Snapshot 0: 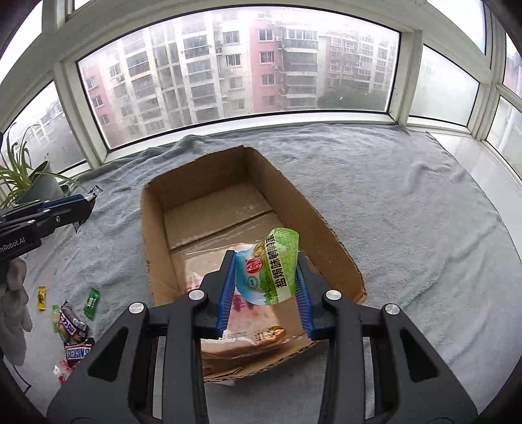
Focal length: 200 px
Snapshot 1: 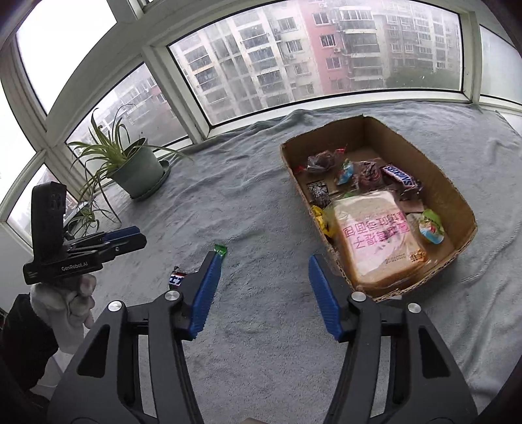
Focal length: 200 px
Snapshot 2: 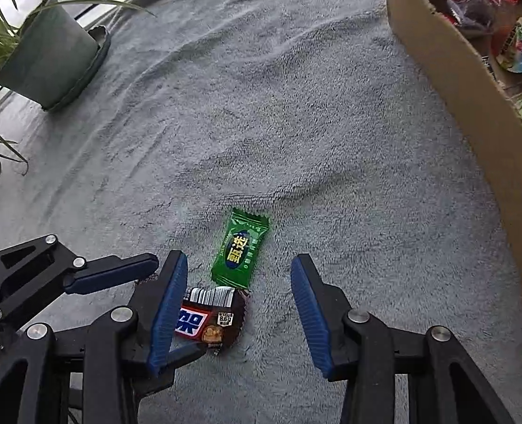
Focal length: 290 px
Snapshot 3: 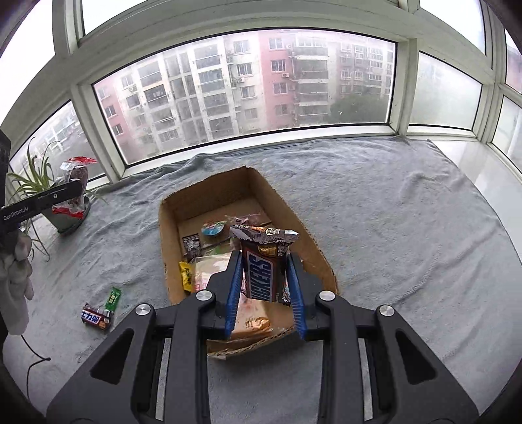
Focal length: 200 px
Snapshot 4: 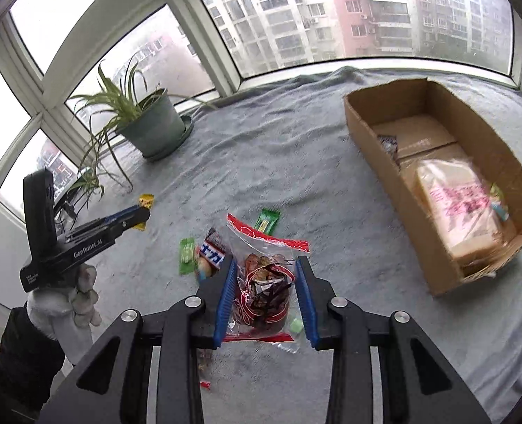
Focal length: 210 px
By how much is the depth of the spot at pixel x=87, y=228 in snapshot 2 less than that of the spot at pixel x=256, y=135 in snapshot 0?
21.4 cm
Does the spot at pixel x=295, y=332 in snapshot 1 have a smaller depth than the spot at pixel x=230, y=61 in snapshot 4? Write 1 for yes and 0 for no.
1
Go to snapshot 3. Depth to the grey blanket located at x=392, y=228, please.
~28.6 cm
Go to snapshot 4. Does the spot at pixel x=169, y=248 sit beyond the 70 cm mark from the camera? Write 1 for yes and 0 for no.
0
